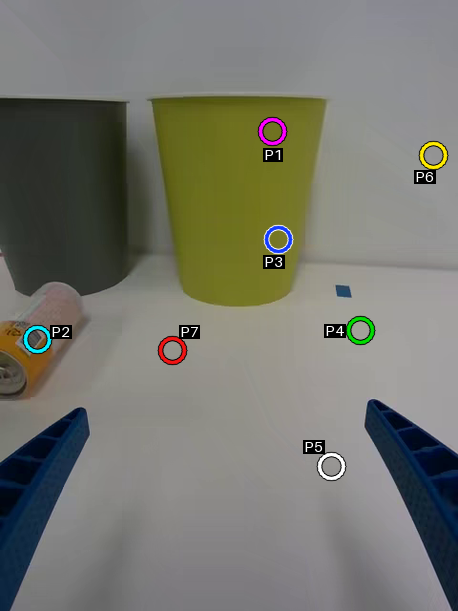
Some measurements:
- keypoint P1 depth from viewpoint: 14.2 inches
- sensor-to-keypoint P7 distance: 14.8 inches
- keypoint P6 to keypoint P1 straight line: 11.2 inches
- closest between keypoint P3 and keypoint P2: Keypoint P2
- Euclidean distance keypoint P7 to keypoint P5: 7.4 inches
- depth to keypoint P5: 10.1 inches
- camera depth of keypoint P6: 20.1 inches
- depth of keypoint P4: 16.3 inches
